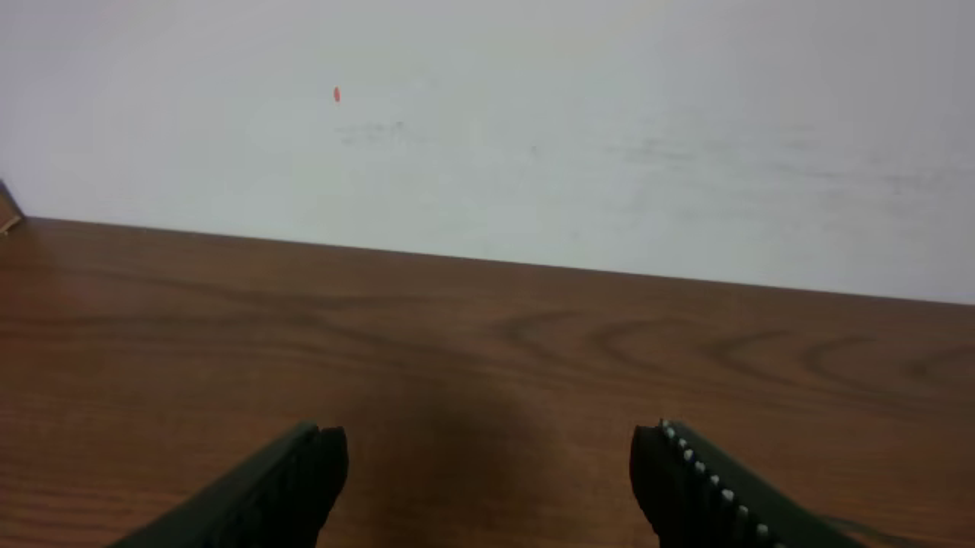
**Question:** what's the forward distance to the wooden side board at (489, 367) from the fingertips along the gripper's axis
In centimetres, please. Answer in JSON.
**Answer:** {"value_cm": 28.9}

